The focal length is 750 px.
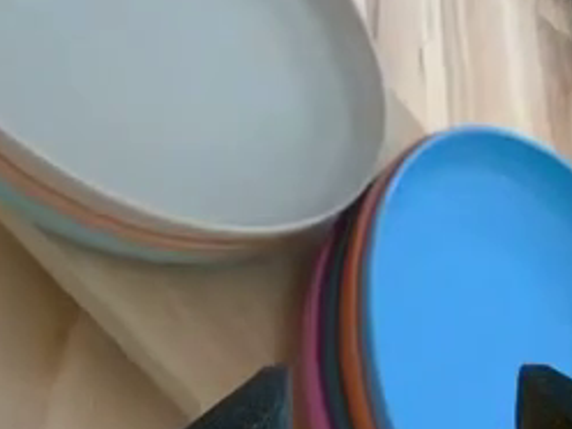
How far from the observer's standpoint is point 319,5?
0.318m

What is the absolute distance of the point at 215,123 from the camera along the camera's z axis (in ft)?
0.913

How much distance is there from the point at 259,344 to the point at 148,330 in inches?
1.55

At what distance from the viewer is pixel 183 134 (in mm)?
268

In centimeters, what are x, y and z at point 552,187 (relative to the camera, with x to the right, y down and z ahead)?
(11.8, -1.2, 32.4)

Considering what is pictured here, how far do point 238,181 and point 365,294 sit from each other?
7.3 cm

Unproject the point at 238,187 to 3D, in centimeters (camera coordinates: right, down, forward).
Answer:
(-1.6, -0.9, 26.7)

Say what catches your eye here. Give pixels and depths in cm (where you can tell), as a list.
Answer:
- bright blue plate (536, 354)
- grey plate (109, 33): 26.7 cm

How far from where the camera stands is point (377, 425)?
0.679 feet

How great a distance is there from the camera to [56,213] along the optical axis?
0.213 meters

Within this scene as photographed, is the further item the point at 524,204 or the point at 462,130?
the point at 524,204

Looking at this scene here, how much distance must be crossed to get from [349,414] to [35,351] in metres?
0.108

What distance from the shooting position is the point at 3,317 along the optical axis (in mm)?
251

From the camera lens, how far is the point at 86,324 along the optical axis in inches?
10.48

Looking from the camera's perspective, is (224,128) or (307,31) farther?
(307,31)

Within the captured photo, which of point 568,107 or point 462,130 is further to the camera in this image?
point 568,107

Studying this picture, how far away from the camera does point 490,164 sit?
30.7 centimetres
